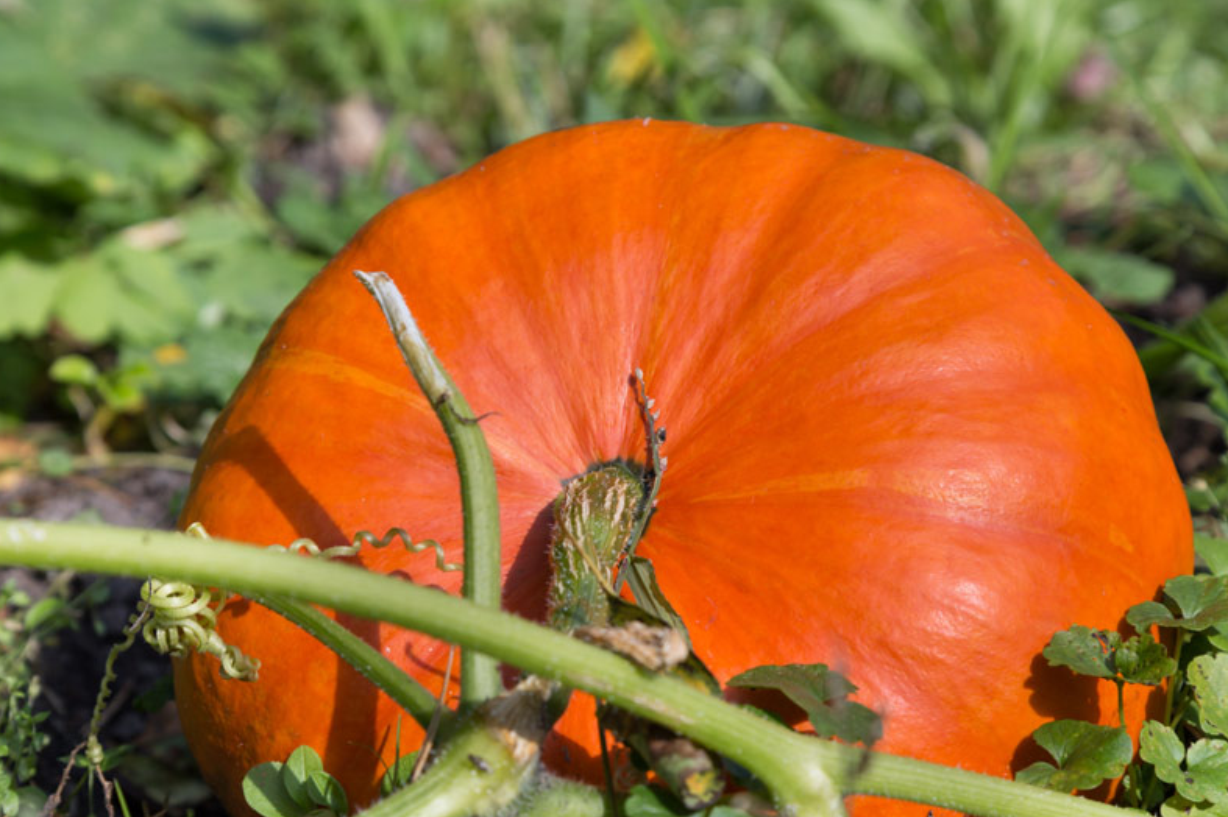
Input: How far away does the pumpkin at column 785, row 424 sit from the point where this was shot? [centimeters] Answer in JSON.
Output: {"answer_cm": 65.0}
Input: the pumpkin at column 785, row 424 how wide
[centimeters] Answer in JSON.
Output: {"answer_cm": 27.9}
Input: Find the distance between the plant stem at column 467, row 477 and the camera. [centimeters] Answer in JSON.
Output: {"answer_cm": 59.8}
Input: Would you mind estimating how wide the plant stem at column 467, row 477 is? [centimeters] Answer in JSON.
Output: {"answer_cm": 1.0}
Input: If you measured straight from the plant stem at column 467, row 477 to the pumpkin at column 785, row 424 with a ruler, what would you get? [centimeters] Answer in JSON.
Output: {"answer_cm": 10.5}
